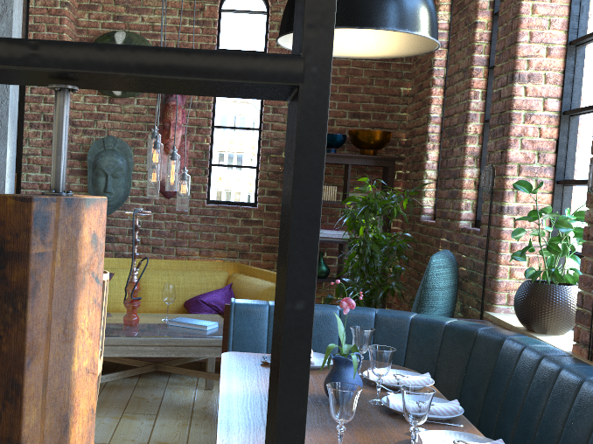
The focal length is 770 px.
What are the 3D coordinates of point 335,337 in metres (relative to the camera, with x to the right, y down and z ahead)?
(0.18, 0.55, 3.70)

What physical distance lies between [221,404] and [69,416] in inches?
90.3

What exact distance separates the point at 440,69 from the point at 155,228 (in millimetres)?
2488

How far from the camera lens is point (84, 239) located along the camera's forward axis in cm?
29

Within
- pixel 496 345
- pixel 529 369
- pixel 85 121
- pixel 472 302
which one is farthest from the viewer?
pixel 85 121

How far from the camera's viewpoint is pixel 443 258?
162 inches

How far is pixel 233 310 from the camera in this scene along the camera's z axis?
145 inches

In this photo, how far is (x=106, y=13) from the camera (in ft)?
19.8

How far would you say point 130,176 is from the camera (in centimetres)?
606

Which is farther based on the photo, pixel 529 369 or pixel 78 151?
pixel 78 151

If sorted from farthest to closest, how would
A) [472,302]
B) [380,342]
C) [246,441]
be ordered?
1. [472,302]
2. [380,342]
3. [246,441]

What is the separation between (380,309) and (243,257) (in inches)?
101

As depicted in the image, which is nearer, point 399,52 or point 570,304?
point 399,52

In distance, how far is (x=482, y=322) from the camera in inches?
153

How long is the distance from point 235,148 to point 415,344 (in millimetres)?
3097

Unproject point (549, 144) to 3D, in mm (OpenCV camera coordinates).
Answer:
(1251, -384, 3994)

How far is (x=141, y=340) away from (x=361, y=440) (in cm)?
223

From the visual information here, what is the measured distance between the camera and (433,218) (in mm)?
5651

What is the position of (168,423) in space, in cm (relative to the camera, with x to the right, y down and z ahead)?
(-73, 115, 434)

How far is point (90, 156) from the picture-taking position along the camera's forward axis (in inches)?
237

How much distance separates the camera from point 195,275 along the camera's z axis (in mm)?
5961

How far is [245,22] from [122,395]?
3161mm

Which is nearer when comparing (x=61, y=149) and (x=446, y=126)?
(x=61, y=149)
